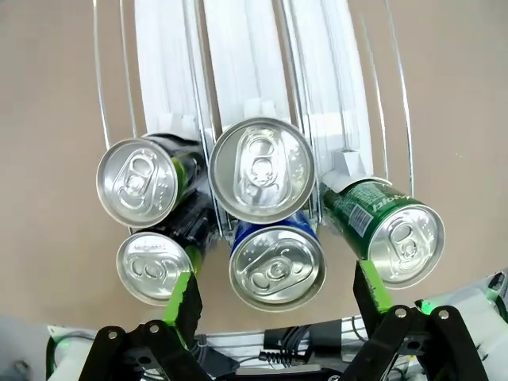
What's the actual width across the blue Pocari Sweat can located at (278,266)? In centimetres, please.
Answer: Around 5.0 cm
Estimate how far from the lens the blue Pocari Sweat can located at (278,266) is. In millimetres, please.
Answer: Around 145 mm
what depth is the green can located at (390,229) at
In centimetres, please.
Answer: Around 14.0 cm
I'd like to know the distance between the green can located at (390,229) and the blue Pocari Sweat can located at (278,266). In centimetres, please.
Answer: Around 6.3 cm
